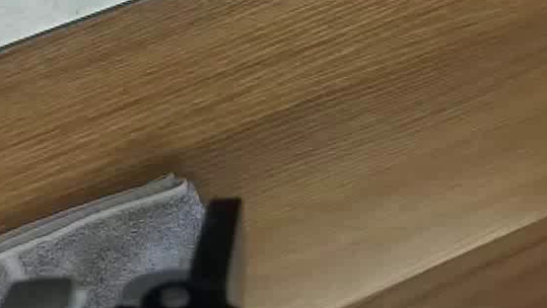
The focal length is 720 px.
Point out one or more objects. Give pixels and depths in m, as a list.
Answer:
- table [359, 51]: 0.525 m
- towel [113, 243]: 0.500 m

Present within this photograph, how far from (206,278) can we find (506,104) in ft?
1.60

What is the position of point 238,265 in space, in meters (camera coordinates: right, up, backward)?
(-0.007, -0.021, -0.140)

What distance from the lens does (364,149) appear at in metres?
0.55

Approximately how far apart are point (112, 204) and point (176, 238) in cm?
4.8

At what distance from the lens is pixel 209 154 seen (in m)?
0.52

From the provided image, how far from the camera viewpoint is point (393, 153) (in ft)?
1.82

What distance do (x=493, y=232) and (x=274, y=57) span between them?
0.800ft

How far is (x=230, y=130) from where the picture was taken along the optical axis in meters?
0.52

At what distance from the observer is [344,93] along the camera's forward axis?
532 mm

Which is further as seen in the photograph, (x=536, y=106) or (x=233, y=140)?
(x=536, y=106)

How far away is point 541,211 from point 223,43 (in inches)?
12.17

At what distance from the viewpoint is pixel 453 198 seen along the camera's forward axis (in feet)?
1.90

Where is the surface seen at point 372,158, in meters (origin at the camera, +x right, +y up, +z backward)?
(0.076, -0.003, -0.553)

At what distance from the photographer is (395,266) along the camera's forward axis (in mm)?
587

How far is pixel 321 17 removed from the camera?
51.0 centimetres

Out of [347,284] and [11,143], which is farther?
[347,284]

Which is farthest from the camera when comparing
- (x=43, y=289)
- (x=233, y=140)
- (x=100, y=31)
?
(x=233, y=140)
